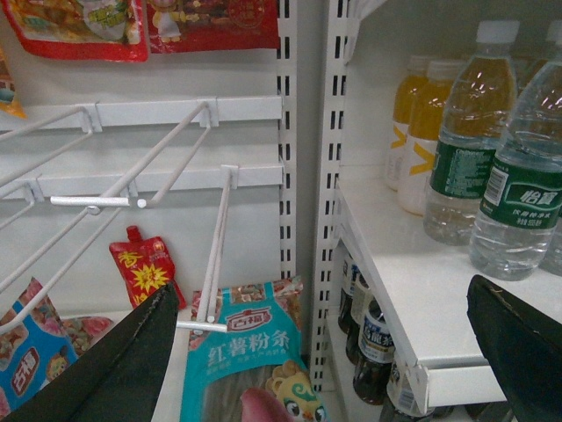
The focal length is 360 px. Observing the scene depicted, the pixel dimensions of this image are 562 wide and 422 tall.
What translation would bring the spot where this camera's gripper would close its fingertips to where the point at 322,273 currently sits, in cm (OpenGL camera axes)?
(5.3, -7.9, -56.1)

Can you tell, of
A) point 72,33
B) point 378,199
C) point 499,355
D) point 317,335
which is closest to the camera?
point 499,355

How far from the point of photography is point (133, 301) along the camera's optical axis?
1.977ft

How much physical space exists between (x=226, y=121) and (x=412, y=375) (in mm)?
383

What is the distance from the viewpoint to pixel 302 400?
451 millimetres

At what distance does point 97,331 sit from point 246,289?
0.246 m

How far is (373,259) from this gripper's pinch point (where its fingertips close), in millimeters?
292

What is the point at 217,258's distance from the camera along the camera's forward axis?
0.293 m

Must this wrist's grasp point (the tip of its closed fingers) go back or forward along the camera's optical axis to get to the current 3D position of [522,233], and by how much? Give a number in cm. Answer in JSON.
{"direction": "forward", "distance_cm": 21.4}

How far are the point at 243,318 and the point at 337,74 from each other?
1.296 feet

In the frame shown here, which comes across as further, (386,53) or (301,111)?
(301,111)

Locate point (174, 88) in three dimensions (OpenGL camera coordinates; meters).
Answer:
(-0.148, 0.169, -0.452)

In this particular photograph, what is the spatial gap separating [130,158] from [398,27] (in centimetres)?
40.2

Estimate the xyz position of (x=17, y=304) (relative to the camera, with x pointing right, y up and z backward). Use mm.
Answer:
(-273, -85, -351)

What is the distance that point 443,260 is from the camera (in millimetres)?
377

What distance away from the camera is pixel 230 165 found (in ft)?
1.637

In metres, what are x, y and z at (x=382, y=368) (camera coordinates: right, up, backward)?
(0.130, -0.210, -0.494)

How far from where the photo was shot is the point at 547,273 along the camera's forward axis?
1.164 ft

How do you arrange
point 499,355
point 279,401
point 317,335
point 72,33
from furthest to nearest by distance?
point 317,335, point 279,401, point 72,33, point 499,355

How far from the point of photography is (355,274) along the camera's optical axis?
1.892ft

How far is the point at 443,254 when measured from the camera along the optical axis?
38.6cm

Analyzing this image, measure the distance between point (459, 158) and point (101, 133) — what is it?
444 mm

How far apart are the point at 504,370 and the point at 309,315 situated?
2.213ft

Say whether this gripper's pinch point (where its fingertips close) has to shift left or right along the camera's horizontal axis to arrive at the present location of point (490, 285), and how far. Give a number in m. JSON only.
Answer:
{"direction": "right", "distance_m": 0.044}

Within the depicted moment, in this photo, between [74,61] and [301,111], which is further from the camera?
[301,111]

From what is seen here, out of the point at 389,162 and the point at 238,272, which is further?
the point at 238,272

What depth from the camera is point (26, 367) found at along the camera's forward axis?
0.340 meters
